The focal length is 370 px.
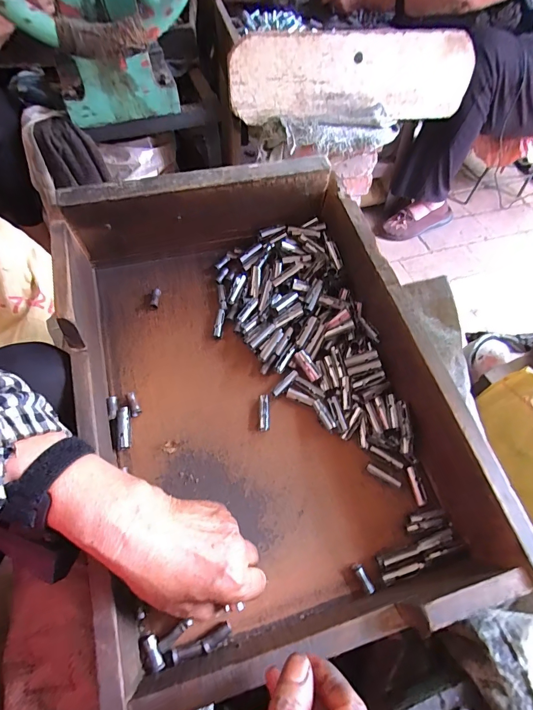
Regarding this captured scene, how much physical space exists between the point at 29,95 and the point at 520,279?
1290 mm

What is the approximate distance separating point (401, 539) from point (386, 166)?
101.6cm

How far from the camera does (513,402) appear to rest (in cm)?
45.5

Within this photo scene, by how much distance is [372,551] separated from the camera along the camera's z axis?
0.347 m

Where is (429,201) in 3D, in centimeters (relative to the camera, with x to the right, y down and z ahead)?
(48.6, -46.0, 109.2)

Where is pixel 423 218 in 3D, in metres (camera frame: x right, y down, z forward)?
(0.483, -0.422, 1.130)

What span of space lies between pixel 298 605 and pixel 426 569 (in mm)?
123

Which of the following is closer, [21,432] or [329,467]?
[21,432]

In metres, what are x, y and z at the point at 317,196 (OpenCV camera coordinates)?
(0.064, -0.197, 0.454)

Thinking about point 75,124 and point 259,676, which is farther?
point 75,124

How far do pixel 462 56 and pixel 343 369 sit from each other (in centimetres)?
76.1

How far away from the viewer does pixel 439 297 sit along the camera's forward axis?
0.477 meters

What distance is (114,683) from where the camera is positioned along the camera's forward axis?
0.252 meters

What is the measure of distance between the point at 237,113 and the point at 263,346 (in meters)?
0.590

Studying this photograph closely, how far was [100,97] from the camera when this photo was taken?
2.193ft

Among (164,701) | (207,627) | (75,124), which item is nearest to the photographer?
(164,701)

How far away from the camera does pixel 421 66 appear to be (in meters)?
0.735

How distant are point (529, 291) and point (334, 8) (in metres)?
0.922

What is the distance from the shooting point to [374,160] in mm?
849

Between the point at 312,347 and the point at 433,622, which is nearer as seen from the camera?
the point at 433,622

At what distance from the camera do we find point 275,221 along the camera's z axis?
47.4 centimetres

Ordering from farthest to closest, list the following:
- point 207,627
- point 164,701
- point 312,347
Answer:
point 312,347, point 207,627, point 164,701

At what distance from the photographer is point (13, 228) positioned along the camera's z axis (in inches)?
26.23
